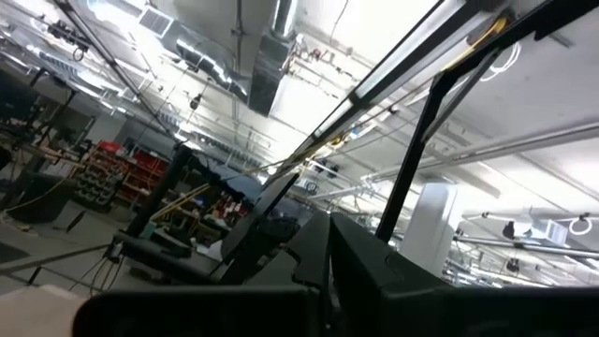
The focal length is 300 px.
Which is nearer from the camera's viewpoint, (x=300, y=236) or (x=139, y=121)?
(x=300, y=236)

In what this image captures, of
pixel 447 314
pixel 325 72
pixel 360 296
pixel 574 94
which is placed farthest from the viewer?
pixel 325 72

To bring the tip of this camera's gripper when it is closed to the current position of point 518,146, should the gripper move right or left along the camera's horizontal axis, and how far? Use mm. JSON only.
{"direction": "right", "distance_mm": 2123}

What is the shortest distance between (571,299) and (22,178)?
468.6cm

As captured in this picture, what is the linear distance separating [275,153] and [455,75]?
14.418 feet

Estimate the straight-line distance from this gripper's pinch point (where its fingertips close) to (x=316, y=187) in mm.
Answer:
5202

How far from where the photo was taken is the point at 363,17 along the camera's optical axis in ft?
7.79

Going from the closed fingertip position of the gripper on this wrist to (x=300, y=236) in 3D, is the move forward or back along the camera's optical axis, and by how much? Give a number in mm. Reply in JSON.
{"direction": "back", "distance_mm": 26}

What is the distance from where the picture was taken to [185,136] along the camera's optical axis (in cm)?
522.8

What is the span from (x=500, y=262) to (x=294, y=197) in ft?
12.06

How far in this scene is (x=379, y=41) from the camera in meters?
2.52

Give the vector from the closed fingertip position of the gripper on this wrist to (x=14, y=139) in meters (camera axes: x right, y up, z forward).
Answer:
(-3.164, 0.364, 3.181)

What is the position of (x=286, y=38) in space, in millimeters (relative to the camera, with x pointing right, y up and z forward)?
(-141, 1236, 2819)

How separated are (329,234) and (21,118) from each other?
14.977 feet

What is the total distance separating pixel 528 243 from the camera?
408.8 cm

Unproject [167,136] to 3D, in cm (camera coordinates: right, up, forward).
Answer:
(-228.4, 59.6, 511.4)

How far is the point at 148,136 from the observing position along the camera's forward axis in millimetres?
5031

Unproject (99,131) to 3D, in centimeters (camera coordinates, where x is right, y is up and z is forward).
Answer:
(-322.2, 63.5, 478.4)

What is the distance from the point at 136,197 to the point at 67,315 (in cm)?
494.4

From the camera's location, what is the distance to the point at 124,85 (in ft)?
15.82

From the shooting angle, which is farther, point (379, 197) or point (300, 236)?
point (379, 197)

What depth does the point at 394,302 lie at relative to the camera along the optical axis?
0.05 m

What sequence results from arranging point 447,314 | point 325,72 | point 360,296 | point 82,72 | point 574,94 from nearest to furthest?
point 447,314, point 360,296, point 574,94, point 325,72, point 82,72

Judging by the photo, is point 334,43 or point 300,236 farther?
point 334,43

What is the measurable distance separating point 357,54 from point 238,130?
9.699 ft

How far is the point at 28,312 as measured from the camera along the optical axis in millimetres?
467

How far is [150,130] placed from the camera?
16.534 feet
